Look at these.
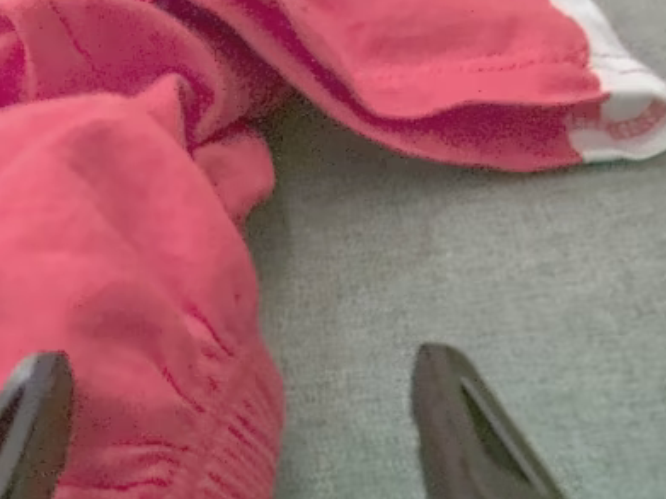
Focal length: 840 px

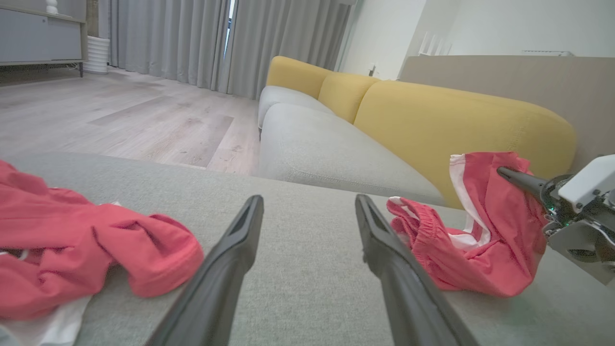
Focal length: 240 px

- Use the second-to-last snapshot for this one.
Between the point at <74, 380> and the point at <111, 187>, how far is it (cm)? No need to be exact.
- Roughly 4 centimeters in a straight line.
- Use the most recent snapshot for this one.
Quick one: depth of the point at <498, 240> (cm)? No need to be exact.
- Around 30 centimeters.
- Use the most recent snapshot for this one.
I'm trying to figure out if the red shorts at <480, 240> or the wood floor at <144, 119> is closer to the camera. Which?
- Pretty sure it's the red shorts.
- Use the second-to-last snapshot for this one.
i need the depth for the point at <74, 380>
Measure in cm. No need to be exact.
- The point at <74, 380> sits about 11 centimeters away.
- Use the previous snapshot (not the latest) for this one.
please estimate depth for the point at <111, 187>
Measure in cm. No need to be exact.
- Roughly 13 centimeters.
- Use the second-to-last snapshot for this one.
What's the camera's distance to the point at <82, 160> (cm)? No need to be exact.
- I'd say 13 centimeters.
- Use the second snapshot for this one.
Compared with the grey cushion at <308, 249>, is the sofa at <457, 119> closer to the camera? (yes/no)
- No
